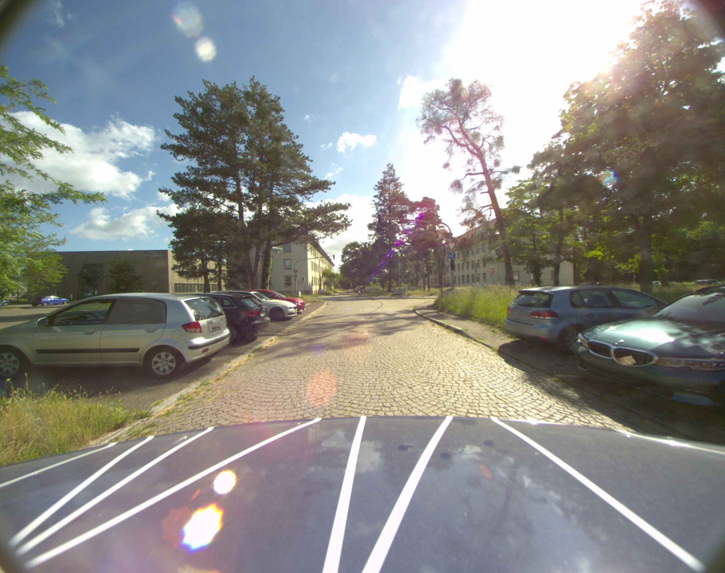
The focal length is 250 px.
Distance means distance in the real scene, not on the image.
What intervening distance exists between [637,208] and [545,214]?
20.7 meters

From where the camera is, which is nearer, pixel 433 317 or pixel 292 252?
pixel 433 317

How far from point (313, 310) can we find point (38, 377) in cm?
1434

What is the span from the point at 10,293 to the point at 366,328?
8.78m

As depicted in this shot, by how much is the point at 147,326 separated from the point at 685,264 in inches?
4379

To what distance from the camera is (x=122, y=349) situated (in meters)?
4.30

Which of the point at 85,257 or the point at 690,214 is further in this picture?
the point at 85,257

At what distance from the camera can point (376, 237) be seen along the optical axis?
4981cm

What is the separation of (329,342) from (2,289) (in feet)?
22.7

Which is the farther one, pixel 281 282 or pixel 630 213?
pixel 281 282

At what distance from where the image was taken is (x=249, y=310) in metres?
7.34

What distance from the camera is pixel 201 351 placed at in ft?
15.5

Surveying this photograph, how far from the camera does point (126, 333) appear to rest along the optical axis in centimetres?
439

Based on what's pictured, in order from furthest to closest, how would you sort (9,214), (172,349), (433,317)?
(433,317) > (9,214) > (172,349)

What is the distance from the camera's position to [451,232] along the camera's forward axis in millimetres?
40480

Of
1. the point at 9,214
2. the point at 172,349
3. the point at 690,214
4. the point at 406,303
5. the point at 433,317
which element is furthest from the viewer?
the point at 406,303

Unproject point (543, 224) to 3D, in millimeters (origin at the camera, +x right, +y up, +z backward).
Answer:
(19147, 6938, -27134)

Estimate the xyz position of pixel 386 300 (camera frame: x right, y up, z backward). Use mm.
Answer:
(2582, -1239, -29342)

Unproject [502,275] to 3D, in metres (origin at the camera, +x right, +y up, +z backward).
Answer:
(29.58, 2.88, -54.31)

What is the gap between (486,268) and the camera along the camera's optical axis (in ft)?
194

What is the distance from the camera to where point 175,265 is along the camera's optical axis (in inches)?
1810

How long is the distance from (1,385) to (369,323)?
9.60m

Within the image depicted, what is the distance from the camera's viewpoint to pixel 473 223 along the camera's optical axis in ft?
74.7
